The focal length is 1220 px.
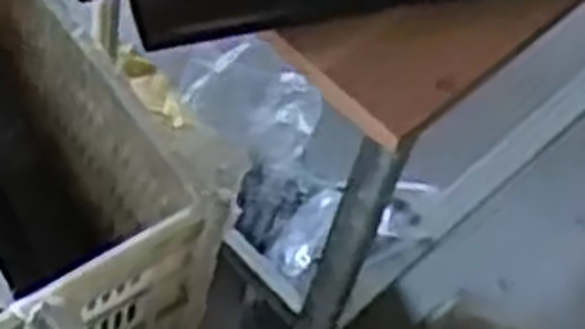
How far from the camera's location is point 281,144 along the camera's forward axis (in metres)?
1.501

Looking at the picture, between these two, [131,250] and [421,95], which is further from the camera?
[131,250]

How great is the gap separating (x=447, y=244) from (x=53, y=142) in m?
0.492

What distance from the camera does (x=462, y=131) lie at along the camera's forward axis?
1.447m

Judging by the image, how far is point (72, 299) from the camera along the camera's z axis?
3.454 ft

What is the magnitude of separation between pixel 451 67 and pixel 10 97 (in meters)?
0.690

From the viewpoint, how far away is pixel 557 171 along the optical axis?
5.123 ft

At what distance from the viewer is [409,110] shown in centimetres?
75.9

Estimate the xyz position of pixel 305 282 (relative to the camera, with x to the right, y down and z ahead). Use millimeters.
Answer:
(14, 128, 1324)

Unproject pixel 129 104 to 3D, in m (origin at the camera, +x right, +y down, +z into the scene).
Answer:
(-0.154, -0.057, 1.145)

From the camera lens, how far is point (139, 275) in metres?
1.128

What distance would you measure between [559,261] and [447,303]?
18.0cm

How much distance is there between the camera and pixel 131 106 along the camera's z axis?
114.5cm

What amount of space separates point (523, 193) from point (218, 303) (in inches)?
15.80

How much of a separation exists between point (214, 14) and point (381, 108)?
122 mm

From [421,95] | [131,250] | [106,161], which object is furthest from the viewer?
[106,161]

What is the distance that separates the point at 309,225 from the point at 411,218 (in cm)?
12.3

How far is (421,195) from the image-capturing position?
143.9cm

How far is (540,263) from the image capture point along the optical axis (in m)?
1.593

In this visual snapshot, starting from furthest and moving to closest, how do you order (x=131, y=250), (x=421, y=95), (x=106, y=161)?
(x=106, y=161) > (x=131, y=250) > (x=421, y=95)

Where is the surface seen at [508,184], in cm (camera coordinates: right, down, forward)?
(26.3, 2.4, 152.3)

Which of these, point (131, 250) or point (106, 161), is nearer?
point (131, 250)
